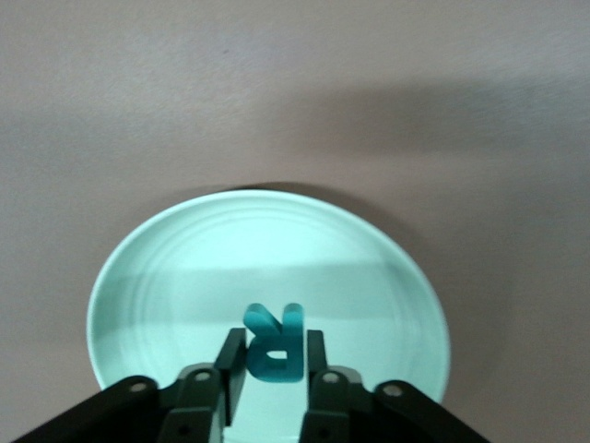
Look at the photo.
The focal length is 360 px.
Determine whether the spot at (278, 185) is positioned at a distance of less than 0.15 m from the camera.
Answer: nope
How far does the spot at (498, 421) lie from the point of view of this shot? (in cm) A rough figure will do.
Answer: 23 cm
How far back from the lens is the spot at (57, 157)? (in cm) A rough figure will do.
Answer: 20 cm
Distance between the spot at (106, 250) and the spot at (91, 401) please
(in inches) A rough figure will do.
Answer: 5 in
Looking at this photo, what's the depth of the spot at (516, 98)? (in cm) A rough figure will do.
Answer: 17 cm
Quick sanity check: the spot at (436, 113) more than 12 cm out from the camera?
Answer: yep
